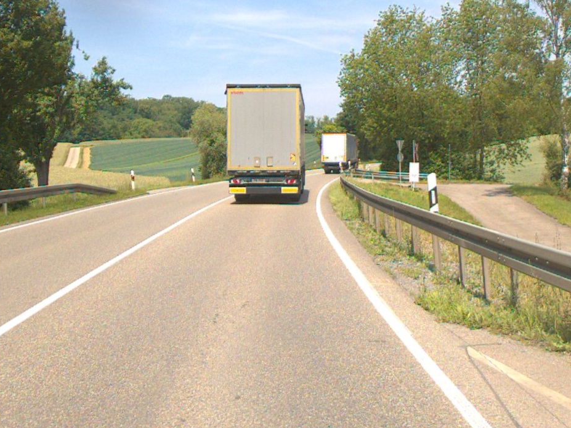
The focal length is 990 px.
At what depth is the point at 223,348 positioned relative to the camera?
830cm

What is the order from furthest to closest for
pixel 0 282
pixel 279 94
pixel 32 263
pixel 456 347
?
pixel 279 94 > pixel 32 263 > pixel 0 282 > pixel 456 347

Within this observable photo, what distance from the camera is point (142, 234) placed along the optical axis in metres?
20.7

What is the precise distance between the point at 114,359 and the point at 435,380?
97.5 inches

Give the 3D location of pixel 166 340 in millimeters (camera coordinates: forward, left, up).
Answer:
(8560, 1022, -1029)

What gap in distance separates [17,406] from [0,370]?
1.19 meters

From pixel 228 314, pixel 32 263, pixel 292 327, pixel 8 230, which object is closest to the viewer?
pixel 292 327

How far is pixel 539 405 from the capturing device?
6350 millimetres

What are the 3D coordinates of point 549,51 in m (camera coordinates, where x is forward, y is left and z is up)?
(60.72, -16.17, 9.51)

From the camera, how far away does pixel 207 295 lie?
37.3 ft

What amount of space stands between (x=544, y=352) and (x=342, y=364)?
171 cm

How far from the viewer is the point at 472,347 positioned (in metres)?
8.26

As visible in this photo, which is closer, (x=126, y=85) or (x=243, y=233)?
(x=243, y=233)

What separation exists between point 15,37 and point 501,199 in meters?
38.1

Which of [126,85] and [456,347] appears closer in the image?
[456,347]

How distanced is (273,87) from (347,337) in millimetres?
25136

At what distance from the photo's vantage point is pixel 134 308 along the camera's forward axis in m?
10.5

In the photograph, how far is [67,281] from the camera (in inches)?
505

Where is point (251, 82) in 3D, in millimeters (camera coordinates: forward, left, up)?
(33331, 1165, 4207)

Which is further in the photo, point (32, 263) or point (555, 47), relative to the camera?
point (555, 47)

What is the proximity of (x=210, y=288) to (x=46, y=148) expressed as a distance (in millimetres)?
54105

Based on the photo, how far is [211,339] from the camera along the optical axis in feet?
28.3

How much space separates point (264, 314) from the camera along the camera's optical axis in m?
10.0
